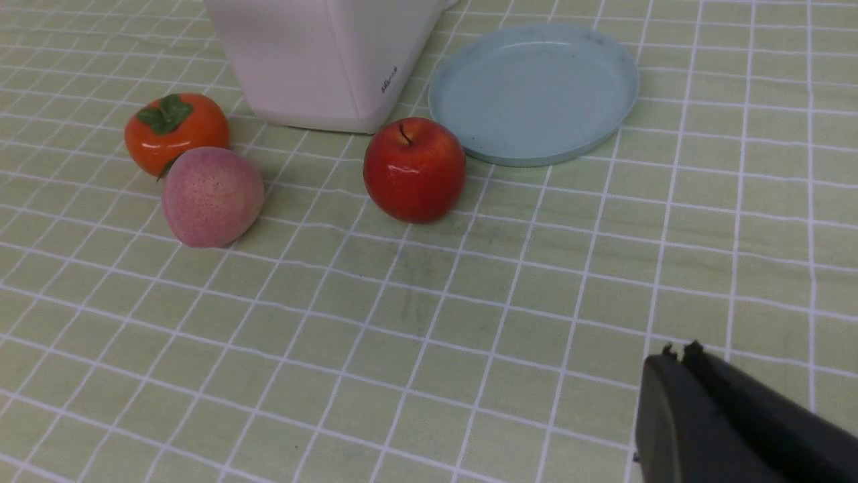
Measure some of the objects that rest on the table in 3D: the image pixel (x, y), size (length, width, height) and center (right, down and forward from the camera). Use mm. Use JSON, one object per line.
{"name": "red apple", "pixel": [414, 168], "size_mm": [67, 62, 70], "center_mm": [-8, -42, 463]}

